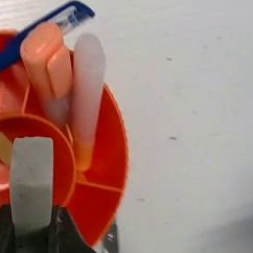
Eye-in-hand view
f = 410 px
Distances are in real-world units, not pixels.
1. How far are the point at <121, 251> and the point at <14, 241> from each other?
approximately 264 mm
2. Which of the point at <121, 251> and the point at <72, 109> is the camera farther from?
the point at <121, 251>
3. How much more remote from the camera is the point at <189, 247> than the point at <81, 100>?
approximately 172 mm
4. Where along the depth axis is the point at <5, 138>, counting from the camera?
approximately 207 mm
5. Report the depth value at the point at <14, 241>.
approximately 117 mm
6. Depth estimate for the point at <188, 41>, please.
approximately 381 mm
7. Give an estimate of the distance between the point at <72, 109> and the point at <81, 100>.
approximately 12 mm
